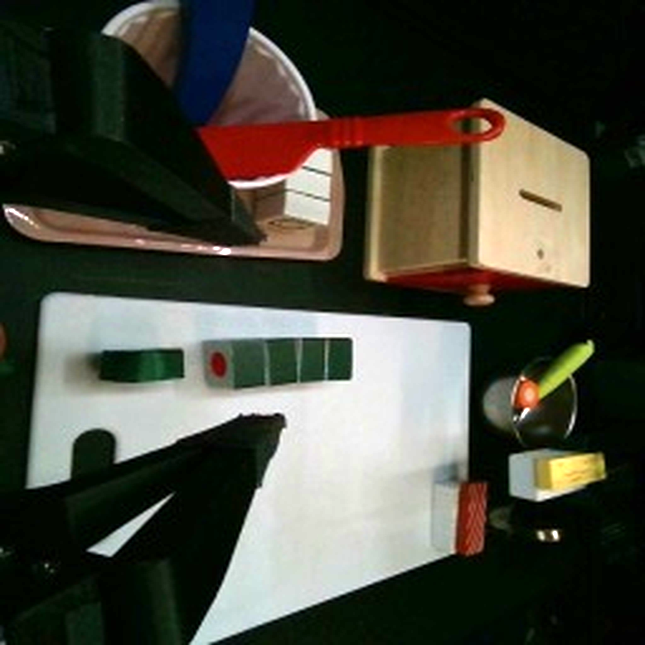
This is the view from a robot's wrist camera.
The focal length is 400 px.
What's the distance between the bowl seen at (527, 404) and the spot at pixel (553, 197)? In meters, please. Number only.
0.183
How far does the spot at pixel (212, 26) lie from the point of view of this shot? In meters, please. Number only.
0.166
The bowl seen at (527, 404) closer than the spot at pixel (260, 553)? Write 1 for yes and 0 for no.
0
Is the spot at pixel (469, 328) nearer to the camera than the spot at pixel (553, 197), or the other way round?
spot at pixel (553, 197)
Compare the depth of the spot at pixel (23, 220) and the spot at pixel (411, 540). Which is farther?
spot at pixel (411, 540)
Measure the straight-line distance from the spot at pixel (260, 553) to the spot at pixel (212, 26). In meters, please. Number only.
0.297
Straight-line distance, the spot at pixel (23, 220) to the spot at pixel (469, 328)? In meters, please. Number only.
0.284
